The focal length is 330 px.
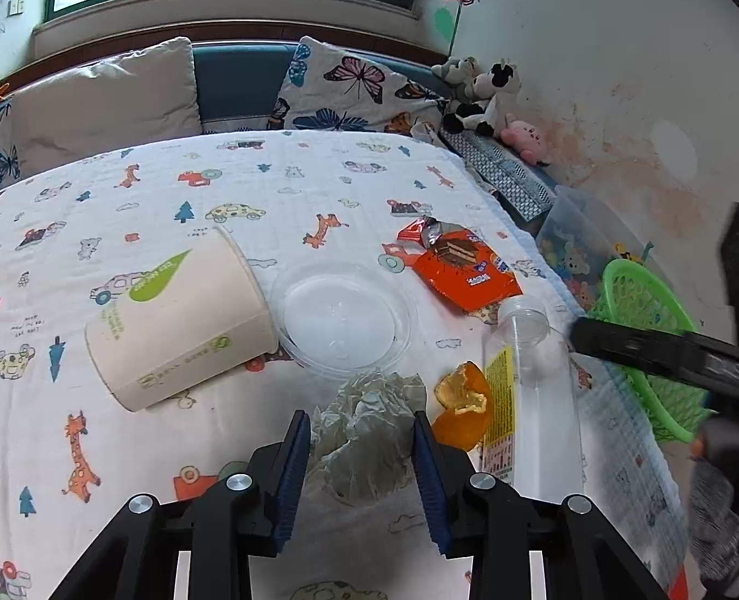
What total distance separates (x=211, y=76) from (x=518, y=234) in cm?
99.3

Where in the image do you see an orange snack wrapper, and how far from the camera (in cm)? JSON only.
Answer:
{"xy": [467, 278], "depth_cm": 25.1}

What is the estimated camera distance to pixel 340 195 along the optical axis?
0.320 m

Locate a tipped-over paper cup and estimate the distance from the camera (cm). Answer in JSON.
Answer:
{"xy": [178, 319], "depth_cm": 12.4}

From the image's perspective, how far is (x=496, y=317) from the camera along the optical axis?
0.871 ft

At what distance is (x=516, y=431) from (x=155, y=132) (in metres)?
1.012

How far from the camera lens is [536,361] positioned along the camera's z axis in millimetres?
246

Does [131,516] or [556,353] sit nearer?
[131,516]

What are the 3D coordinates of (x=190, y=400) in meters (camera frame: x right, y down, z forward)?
(-0.096, 0.052, 0.156)

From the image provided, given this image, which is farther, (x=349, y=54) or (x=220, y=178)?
(x=349, y=54)

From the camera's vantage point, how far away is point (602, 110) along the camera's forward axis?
0.796 m

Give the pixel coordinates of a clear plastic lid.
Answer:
(341, 319)

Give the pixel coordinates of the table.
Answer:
[87,510]

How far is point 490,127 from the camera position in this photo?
1.055 meters

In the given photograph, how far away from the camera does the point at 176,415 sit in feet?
0.485

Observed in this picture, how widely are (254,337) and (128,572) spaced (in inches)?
4.65

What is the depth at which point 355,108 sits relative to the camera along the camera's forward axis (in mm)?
950

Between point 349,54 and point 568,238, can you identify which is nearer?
point 568,238

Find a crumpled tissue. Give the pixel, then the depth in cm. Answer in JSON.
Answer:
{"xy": [365, 433], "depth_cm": 11.5}

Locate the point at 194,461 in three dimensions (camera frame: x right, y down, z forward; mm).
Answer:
(-87, 79, 136)

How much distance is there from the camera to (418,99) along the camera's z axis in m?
1.035

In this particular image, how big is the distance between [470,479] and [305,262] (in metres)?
0.202
